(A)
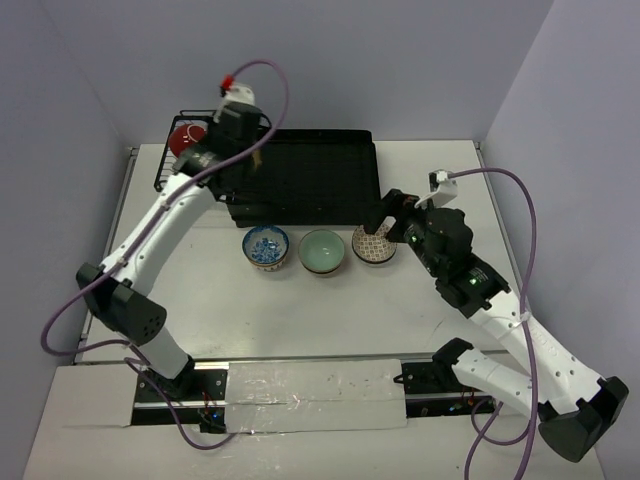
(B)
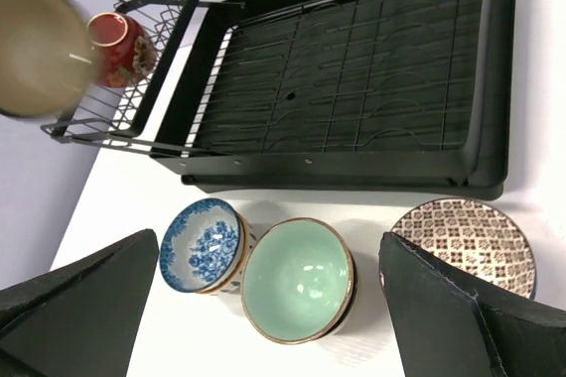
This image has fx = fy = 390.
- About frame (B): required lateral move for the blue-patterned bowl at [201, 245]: Left
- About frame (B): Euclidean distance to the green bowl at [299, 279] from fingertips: 27.8 cm
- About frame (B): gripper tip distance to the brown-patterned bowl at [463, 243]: 26.9 cm
